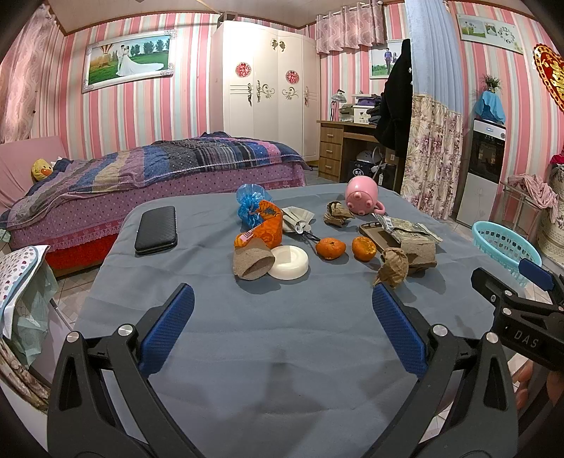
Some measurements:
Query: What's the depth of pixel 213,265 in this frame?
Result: About 29.7 centimetres from the camera.
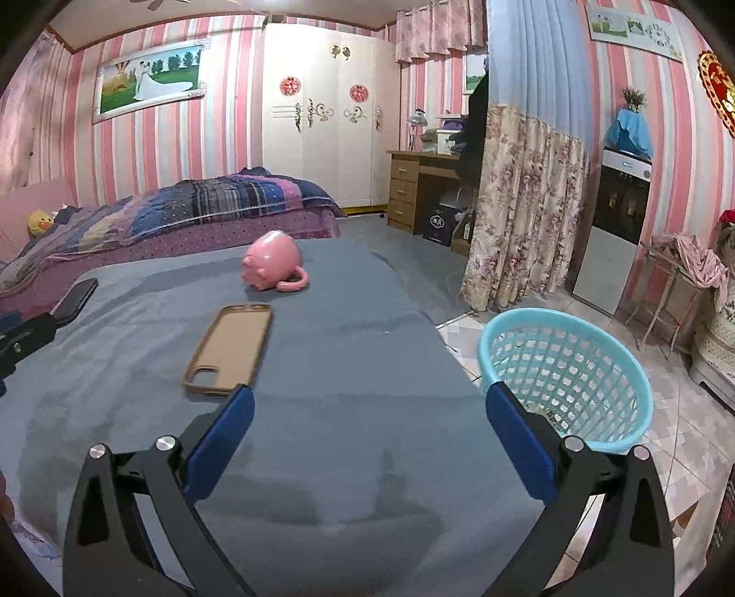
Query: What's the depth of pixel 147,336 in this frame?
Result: About 28.6 centimetres from the camera.
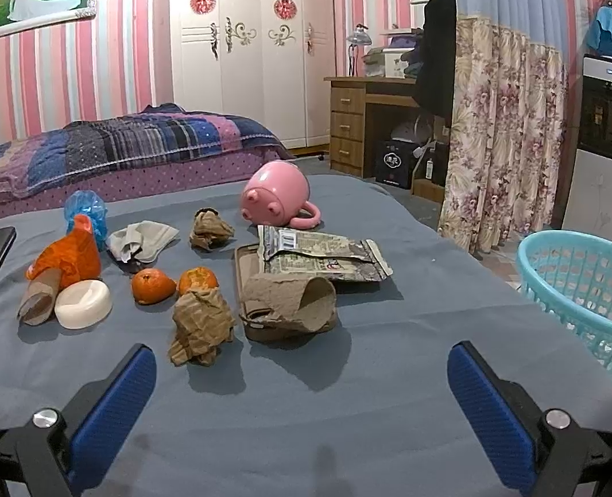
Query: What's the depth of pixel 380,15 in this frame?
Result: About 246.4 centimetres from the camera.
